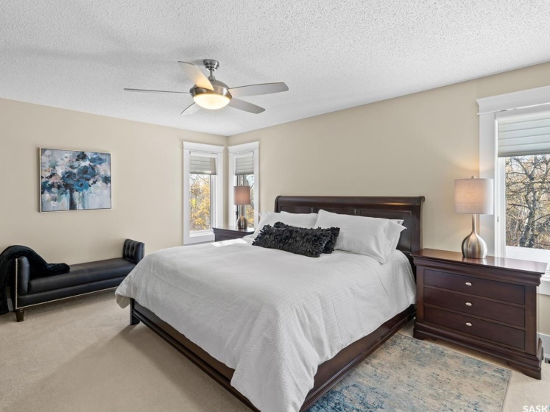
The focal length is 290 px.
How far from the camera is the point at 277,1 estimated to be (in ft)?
5.98

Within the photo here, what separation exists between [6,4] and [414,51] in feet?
9.56

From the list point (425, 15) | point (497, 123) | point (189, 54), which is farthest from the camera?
point (497, 123)

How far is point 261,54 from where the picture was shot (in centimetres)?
248

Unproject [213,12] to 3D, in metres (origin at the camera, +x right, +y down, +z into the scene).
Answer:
(-0.41, -1.28, 1.92)

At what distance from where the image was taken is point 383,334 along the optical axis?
2674 mm

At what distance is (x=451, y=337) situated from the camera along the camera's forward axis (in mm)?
2667

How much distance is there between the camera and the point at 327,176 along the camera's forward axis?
4292mm

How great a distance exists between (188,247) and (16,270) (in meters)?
1.87

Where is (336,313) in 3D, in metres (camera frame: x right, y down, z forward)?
(0.44, 0.76, 2.07)

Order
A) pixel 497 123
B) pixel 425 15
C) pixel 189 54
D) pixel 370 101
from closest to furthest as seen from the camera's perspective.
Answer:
pixel 425 15 → pixel 189 54 → pixel 497 123 → pixel 370 101

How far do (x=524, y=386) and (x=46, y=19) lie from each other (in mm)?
4270

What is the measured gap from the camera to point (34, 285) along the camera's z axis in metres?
3.24

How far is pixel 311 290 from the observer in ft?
6.59

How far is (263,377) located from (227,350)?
331 mm

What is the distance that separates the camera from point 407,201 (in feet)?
11.1

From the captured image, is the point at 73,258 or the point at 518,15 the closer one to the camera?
the point at 518,15

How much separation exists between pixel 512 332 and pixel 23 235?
5314 millimetres

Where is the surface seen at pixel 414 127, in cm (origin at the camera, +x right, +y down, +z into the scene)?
(163, -92, 344)

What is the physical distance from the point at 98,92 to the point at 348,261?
330 cm

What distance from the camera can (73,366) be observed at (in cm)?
239

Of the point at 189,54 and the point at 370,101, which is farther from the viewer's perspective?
the point at 370,101

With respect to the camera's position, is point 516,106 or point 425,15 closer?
point 425,15
